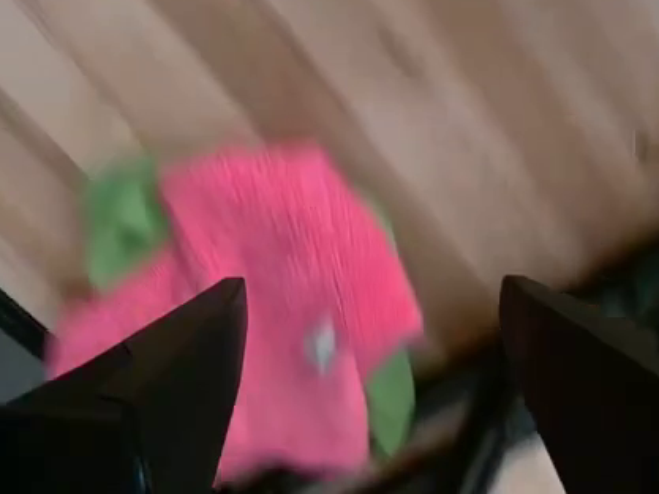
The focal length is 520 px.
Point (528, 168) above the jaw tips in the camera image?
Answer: yes
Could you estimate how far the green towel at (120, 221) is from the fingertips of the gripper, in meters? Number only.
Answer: 0.192
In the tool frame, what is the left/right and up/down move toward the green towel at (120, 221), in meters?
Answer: 0.118 left, 0.041 down
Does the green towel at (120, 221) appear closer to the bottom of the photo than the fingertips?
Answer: no
